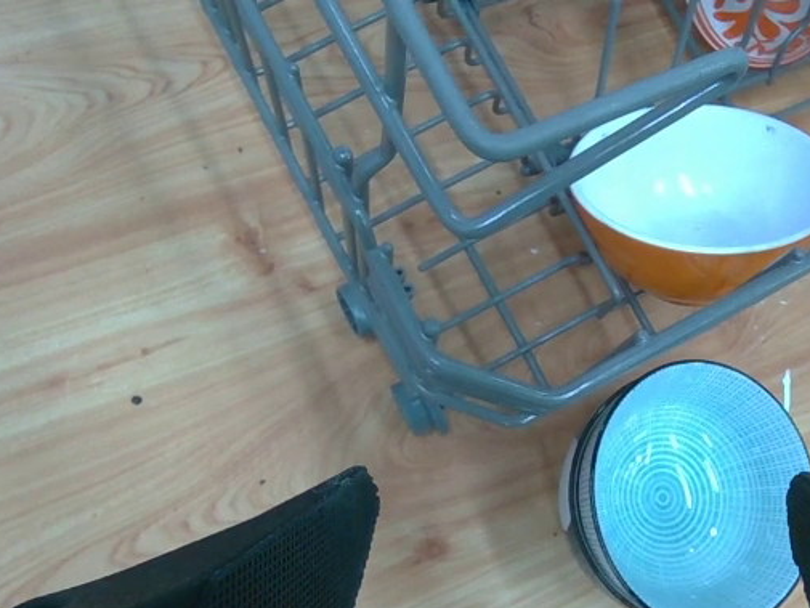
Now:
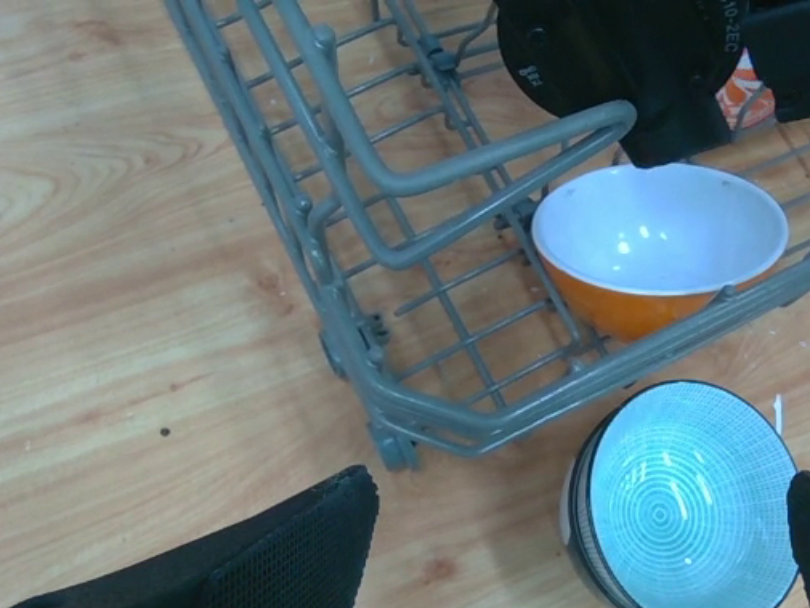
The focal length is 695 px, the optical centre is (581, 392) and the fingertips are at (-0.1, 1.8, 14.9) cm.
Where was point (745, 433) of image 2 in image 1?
[755, 416]
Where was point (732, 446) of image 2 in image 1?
[741, 429]
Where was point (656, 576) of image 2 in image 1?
[657, 563]
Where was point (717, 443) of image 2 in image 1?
[726, 425]
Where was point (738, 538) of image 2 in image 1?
[743, 524]
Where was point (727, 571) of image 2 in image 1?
[730, 559]
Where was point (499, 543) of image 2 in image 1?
[494, 522]
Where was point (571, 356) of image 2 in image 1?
[606, 314]
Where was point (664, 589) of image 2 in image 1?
[665, 576]
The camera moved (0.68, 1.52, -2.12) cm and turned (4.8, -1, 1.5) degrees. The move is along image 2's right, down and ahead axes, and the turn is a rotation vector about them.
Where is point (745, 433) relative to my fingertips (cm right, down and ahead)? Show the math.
In image 1: (755, 416)
Lens distortion: small
Without the rotation = (755, 416) rotated by (-4.8, 1, -1.5) degrees = (770, 470)
Shift in y = 470 - 433 = 37 px
Pixels from centre = 470 - 392 = 78 px
Depth = (focal length * move down - pixels from centre * move ahead) / shift = (695 * 1.52 - 78 * (-2.12)) / 37 = (1056.4 - (-165.36)) / 37 = 1221.76 / 37 = 33.0 cm
Right of the camera = (x - centre x) * depth / focal length = (745 - 581) * 33.0 / 695 = 7.8 cm
Down from the camera = (y - centre y) * depth / focal length = (433 - 392) * 33.0 / 695 = 1.9 cm
Offset = (right, down, depth) - fingertips = (7.8, 1.9, 33.0) - (-0.1, 1.8, 14.9) = (7.9, 0.1, 18.1) cm
Would the fingertips close on that exact spot? no
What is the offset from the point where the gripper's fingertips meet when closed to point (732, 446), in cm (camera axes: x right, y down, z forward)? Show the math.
In image 1: (741, 429)
Lens distortion: small
Without the rotation = (741, 429) rotated by (-4.8, 1, -1.5) degrees = (757, 484)
Shift in y = 484 - 446 = 38 px
Pixels from centre = 484 - 392 = 92 px
Depth = (focal length * move down - pixels from centre * move ahead) / shift = (695 * 1.52 - 92 * (-2.12)) / 38 = (1056.4 - (-195.04)) / 38 = 1251.44 / 38 = 32.9 cm
Right of the camera = (x - centre x) * depth / focal length = (732 - 581) * 32.9 / 695 = 7.1 cm
Down from the camera = (y - centre y) * depth / focal length = (446 - 392) * 32.9 / 695 = 2.6 cm
Offset = (right, down, depth) - fingertips = (7.1, 2.6, 32.9) - (-0.1, 1.8, 14.9) = (7.2, 0.8, 18.0) cm
Would the fingertips close on that exact spot? no
